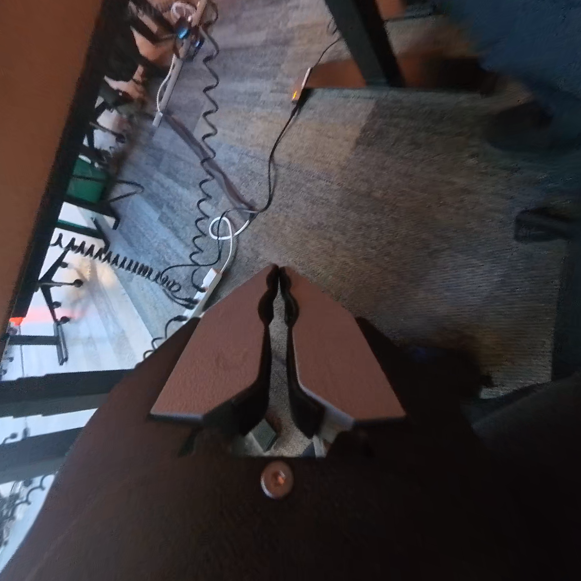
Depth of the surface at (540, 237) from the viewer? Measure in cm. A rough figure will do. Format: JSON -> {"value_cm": 52}
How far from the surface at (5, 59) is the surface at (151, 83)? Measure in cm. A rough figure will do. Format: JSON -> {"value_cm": 239}
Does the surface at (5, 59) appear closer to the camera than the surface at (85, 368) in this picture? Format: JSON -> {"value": true}
